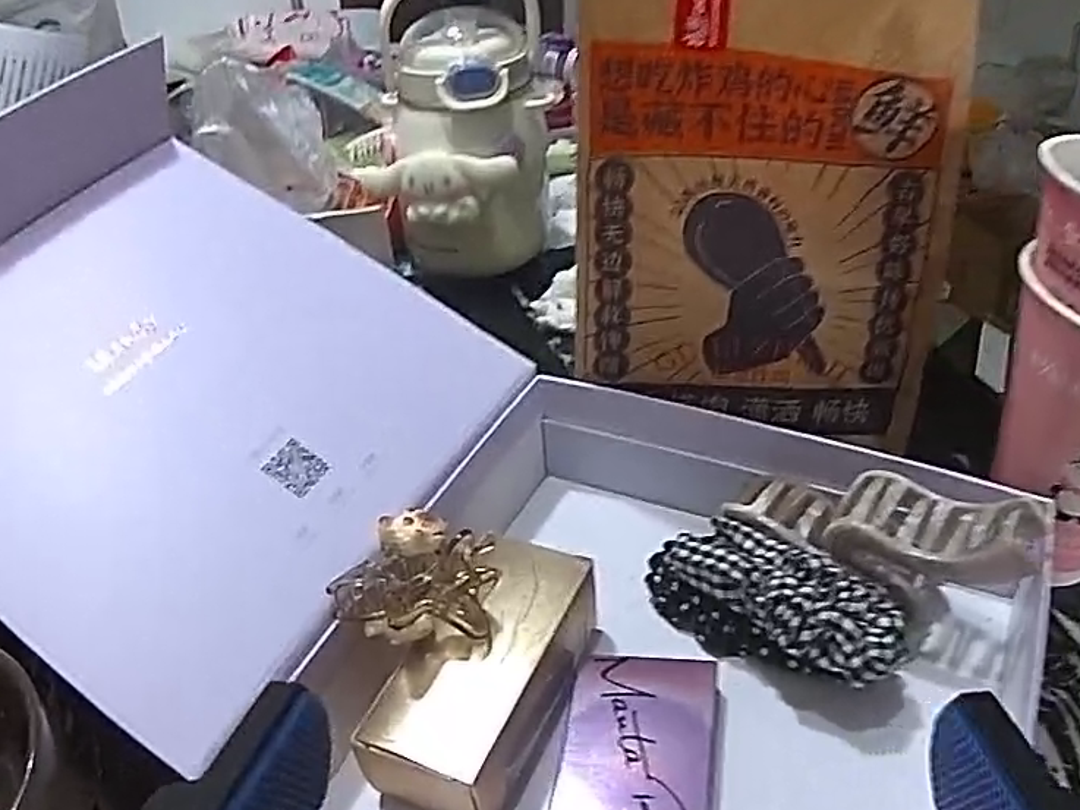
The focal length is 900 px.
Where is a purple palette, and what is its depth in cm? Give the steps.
Position in the image: (635, 788)
Endpoints: (555, 780), (715, 788)
Size in the image = √((715 − 555)² + (788 − 780)²) = 160 px
True size ≈ 5.2 cm
Distance = focal length × true size / size in the image = 900 × 5.2 / 160 = 29.2 cm
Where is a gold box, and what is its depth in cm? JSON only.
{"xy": [481, 708], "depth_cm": 27.4}
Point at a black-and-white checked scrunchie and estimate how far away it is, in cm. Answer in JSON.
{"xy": [774, 612], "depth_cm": 30.1}
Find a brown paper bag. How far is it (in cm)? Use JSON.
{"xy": [759, 224], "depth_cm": 34.2}
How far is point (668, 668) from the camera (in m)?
0.312
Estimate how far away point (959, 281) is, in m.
1.846
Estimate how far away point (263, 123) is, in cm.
44.7
